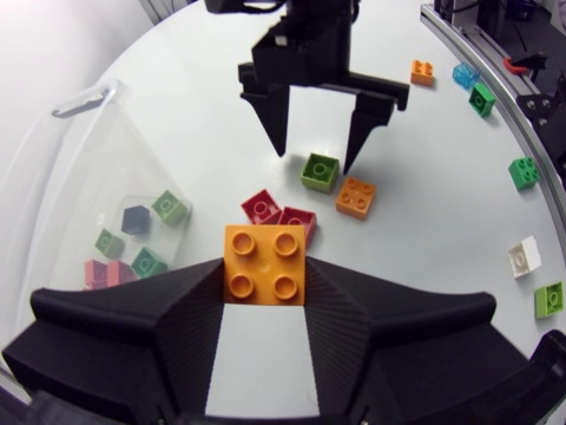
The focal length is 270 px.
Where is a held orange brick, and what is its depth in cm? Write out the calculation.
Position in the image: (264, 260)
Opposite edges: (264, 224), (264, 305)
Size in the image = 305 - 224 = 81 px
Actual size ≈ 3.0 cm
Distance = focal length × actual size / size in the image = 270 × 3.0 / 81 = 10.0 cm
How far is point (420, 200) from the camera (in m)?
0.239
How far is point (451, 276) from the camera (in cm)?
19.6
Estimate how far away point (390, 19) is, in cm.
39.8
